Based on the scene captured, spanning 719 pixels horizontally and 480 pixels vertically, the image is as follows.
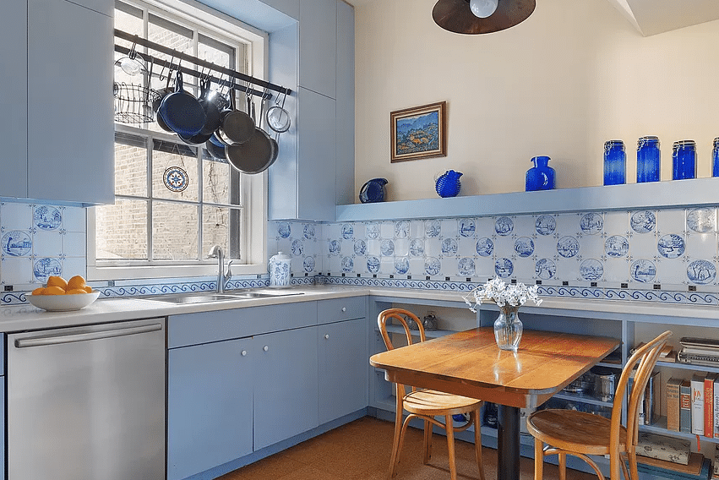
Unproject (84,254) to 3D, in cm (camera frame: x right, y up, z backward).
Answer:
(-146, -8, -283)

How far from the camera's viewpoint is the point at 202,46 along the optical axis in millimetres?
3657

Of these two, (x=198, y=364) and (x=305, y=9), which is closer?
(x=198, y=364)

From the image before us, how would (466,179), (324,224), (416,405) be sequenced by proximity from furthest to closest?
(324,224), (466,179), (416,405)

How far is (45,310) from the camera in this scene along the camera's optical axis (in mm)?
2291

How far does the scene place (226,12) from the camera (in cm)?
366

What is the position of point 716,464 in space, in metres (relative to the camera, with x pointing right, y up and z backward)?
(1.71, -1.08, -2.41)

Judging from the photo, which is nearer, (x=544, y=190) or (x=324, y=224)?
(x=544, y=190)

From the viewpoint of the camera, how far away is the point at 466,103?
3629mm

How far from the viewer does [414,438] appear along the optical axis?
3322mm

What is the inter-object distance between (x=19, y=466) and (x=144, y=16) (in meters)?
2.56

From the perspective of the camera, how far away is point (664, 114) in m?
2.83

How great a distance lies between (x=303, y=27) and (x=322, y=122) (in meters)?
0.66

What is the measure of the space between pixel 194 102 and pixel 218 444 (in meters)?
1.89

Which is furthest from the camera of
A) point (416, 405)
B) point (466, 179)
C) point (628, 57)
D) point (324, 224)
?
point (324, 224)

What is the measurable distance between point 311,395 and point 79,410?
1370 mm

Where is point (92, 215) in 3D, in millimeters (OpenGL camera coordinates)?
(-1432, 130, -2881)

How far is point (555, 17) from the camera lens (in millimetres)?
3248

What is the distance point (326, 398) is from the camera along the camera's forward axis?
10.8ft

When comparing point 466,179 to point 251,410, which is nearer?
point 251,410

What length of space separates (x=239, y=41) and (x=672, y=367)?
343cm

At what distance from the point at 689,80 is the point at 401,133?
186 cm

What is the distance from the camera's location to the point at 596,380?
2.72 meters
